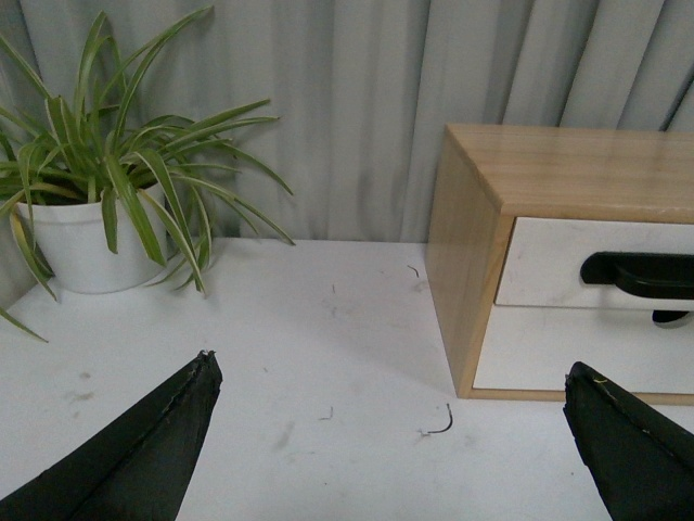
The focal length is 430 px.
Q: How far in front of the end effector tip, along its axis, is the handle?
A: 0.205 metres along the approach axis.
Q: side-to-side offset of the handle from fingertips
A: 0.227 metres right, roughly.
